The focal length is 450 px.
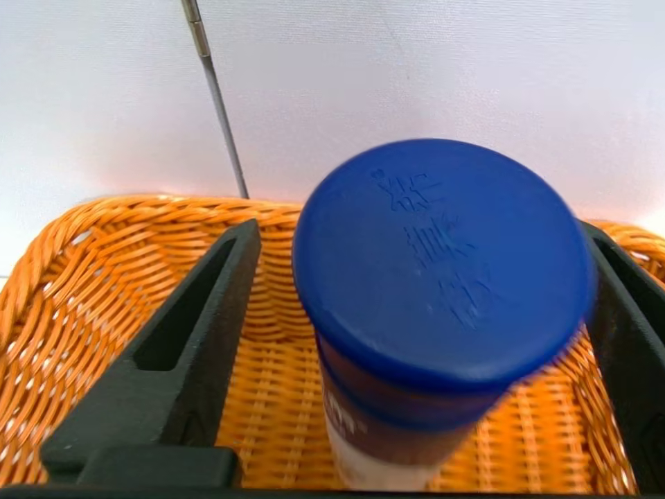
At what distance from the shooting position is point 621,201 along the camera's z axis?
0.207 meters

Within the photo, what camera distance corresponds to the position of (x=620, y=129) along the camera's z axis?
0.175 metres

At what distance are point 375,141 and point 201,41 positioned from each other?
75mm

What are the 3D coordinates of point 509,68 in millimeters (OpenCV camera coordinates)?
(64, -66, 158)

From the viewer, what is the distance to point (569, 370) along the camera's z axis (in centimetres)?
23.3

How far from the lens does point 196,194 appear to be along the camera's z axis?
0.226 metres

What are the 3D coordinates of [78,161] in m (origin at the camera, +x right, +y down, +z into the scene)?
(-0.118, -0.041, 0.220)

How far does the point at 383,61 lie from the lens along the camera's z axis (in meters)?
0.161

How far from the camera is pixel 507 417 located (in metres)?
0.227

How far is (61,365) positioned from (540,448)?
23.0 cm

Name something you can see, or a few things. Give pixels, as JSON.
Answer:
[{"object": "blue cap", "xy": [443, 263]}]

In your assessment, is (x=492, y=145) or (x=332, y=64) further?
(x=492, y=145)

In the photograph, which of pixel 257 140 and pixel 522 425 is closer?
pixel 257 140

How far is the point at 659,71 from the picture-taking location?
154 millimetres

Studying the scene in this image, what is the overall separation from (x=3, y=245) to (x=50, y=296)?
11.6 centimetres

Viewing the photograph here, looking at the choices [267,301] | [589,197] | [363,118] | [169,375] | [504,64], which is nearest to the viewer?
[169,375]

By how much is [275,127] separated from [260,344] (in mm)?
130

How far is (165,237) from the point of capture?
225 millimetres
